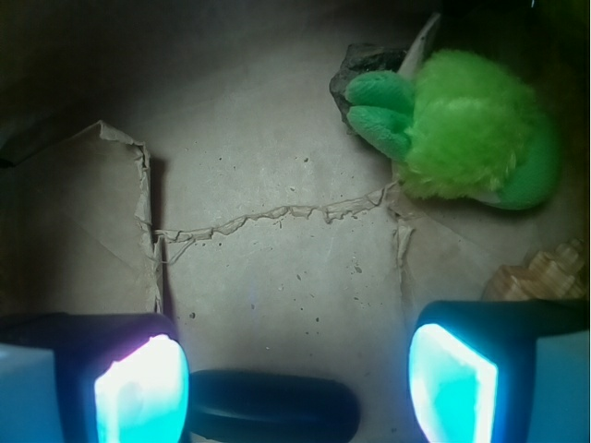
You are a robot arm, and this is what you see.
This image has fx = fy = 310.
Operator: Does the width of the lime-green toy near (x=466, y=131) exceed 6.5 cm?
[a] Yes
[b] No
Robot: b
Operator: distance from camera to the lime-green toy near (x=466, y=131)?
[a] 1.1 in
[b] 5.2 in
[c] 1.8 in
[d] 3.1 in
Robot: d
